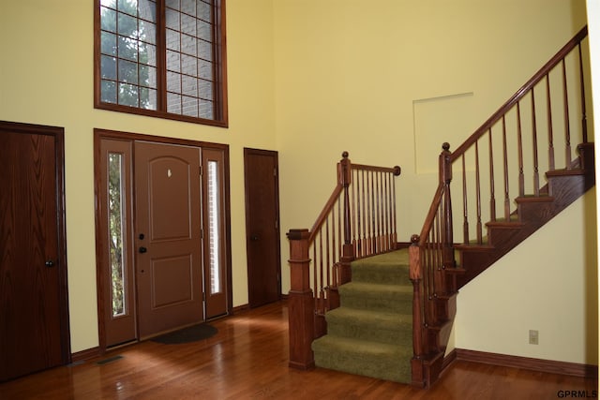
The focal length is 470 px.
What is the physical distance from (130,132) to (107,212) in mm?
850

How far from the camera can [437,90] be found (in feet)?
17.8

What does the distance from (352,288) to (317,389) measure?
41.1 inches

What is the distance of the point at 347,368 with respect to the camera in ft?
12.4

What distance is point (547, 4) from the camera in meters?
4.75

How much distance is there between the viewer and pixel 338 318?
407 centimetres

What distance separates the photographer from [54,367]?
4094 mm

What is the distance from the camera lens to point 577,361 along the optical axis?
3.61m

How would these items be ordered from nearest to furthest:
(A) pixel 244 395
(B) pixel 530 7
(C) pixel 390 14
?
(A) pixel 244 395
(B) pixel 530 7
(C) pixel 390 14

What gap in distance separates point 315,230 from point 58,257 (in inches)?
90.1

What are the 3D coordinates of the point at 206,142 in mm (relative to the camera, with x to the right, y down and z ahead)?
(-1115, -684, 5602)

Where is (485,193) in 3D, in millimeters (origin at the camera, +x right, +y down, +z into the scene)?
(1982, -70, 5016)

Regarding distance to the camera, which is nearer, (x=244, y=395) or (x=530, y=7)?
(x=244, y=395)

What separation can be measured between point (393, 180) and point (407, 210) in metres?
0.40

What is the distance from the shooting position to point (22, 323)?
12.8 feet

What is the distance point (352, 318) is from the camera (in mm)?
4008

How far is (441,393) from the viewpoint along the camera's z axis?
3346 millimetres

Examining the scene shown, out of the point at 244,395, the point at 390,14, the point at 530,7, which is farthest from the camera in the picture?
the point at 390,14

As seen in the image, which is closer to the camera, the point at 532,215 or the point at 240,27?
the point at 532,215

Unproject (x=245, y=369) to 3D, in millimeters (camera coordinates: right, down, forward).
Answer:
(-461, 1425, 3936)

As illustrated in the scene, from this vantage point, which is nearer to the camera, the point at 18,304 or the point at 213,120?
the point at 18,304

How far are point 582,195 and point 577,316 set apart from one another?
94 cm

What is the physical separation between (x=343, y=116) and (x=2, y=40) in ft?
12.5
